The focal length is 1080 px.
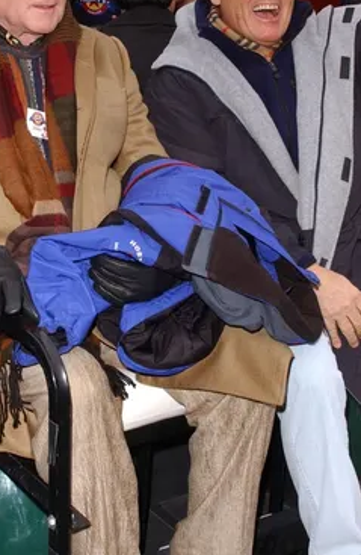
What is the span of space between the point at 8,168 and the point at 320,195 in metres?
0.76

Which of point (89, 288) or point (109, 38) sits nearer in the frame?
point (89, 288)

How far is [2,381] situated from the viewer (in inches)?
85.9

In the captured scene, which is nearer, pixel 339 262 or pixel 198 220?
pixel 198 220

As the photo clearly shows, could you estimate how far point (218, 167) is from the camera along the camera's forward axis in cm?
262

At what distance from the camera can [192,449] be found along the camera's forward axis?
241 centimetres

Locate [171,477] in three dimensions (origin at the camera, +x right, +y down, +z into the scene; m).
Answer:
(-0.02, 0.52, 2.86)

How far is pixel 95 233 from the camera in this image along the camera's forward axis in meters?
2.07

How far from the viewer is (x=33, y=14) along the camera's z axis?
2436 mm

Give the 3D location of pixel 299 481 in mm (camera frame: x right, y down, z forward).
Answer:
(264, 451, 2419)

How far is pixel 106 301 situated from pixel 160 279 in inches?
4.9

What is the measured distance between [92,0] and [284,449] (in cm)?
424

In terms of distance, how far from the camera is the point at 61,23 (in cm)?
254

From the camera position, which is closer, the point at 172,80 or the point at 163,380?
the point at 163,380

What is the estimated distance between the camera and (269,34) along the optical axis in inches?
106

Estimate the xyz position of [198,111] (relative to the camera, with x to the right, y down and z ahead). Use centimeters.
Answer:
(4, -41, 266)

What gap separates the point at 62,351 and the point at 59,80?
0.69m

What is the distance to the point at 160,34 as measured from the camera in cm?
378

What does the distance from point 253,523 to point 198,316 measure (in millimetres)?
495

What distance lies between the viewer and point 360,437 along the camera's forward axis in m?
2.68

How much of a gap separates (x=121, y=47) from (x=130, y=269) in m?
0.82
